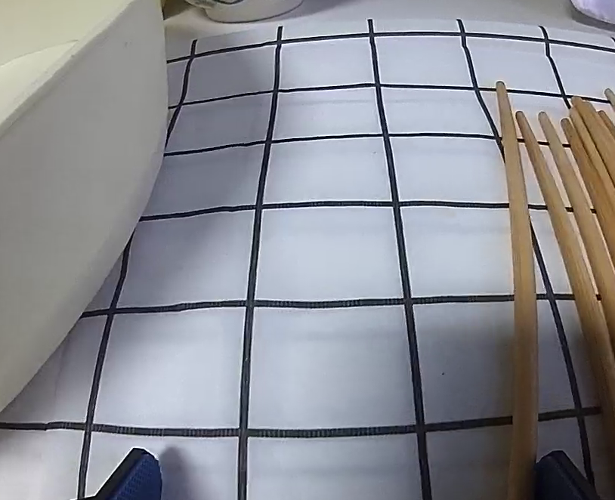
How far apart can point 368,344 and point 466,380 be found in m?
0.03

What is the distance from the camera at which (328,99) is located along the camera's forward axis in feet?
0.67

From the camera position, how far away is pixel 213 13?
0.27 m

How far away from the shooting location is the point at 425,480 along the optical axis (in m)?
0.10

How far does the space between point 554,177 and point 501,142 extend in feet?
0.09

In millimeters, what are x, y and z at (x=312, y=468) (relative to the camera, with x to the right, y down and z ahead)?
(1, 55, 107)

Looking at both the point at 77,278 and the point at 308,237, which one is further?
the point at 308,237

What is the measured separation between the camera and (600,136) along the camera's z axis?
0.18 meters

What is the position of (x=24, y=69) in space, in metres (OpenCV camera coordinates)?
(-0.171, -0.116, 0.228)

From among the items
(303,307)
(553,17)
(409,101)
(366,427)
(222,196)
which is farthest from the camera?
(553,17)

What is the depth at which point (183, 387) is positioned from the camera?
12.3 cm

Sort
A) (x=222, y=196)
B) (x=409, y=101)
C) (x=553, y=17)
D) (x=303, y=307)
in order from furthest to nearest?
1. (x=553, y=17)
2. (x=409, y=101)
3. (x=222, y=196)
4. (x=303, y=307)

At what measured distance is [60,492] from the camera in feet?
0.35

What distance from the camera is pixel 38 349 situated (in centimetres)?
11.7

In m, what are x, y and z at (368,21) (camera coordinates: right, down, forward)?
(0.029, -0.122, 0.224)

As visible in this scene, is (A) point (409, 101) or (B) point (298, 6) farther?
(B) point (298, 6)

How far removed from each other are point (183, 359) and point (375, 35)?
18.2 cm

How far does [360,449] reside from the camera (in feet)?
0.36

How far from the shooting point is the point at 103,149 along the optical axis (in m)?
0.12

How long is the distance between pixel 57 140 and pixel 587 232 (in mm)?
166

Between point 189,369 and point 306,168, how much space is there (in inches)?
3.42

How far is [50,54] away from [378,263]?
0.24 m

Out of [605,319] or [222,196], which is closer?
[605,319]
